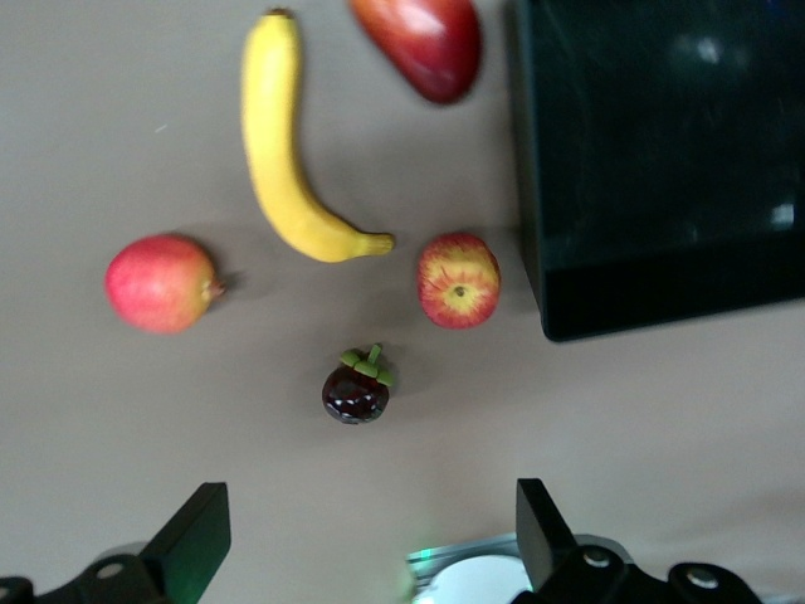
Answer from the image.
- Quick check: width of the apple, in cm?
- 6.4 centimeters
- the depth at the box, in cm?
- 38.9 centimeters
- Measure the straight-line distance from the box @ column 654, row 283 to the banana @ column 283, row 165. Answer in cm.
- 30.3 centimeters
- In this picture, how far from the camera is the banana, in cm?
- 35.5 centimeters
